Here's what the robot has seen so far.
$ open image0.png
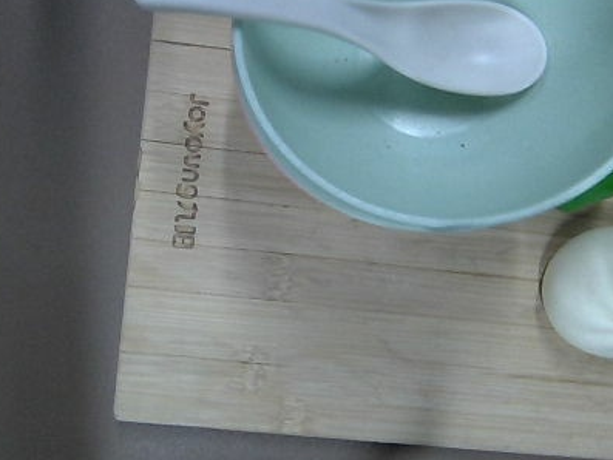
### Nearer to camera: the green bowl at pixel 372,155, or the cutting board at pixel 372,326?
the green bowl

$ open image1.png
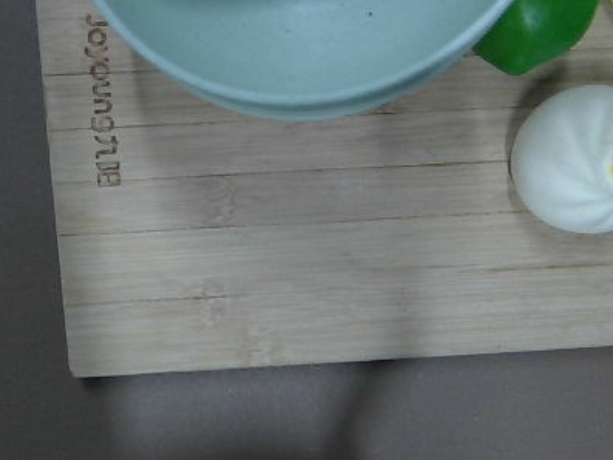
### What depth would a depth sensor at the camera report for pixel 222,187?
300 millimeters

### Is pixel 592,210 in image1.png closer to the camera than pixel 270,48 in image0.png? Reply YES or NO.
NO

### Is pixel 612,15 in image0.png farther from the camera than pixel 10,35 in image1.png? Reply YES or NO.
NO

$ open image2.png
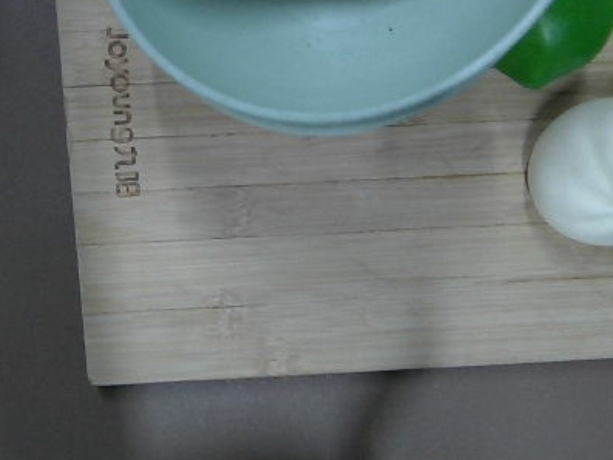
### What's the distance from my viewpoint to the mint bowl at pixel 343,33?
236 millimeters

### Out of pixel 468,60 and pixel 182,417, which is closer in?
pixel 468,60

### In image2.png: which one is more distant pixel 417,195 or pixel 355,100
pixel 417,195

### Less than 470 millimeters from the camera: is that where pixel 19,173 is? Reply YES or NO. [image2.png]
YES

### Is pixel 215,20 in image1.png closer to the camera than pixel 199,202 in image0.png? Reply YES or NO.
YES

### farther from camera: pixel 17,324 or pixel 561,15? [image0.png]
pixel 17,324

